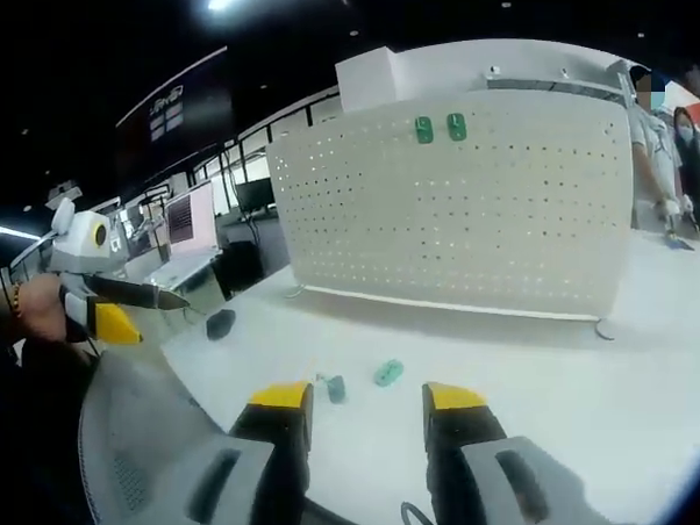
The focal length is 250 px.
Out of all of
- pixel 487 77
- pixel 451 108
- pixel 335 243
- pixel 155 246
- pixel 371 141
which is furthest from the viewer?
pixel 155 246

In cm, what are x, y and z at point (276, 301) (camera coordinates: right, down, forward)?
(-18.4, 9.6, 58.9)

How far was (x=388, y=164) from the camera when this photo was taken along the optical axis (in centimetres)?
38.1

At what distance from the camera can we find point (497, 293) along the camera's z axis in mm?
362

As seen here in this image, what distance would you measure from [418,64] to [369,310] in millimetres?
3034

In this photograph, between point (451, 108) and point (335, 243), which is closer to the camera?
point (451, 108)

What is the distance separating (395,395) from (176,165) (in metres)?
0.825

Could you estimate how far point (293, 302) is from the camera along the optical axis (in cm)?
56.6

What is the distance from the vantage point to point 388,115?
34.5 centimetres

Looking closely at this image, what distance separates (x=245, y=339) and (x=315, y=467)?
1.026 feet

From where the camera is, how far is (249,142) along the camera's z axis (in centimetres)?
472.2

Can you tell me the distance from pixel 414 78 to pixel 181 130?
2.743m

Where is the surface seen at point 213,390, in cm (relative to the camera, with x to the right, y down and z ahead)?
(-22.5, 20.4, 31.4)

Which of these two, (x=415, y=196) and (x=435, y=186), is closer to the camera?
(x=435, y=186)

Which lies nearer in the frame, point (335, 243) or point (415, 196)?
point (415, 196)

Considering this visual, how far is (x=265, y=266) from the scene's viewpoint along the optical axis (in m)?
2.767

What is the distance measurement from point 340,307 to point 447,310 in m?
0.217

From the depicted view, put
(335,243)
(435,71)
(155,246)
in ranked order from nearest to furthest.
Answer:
(335,243), (435,71), (155,246)

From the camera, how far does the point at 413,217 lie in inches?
15.59

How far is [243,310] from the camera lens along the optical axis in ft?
1.881

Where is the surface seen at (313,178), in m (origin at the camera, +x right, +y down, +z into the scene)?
(-0.075, -0.170, 0.474)

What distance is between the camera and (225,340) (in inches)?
17.78

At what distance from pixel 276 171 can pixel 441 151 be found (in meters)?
0.366
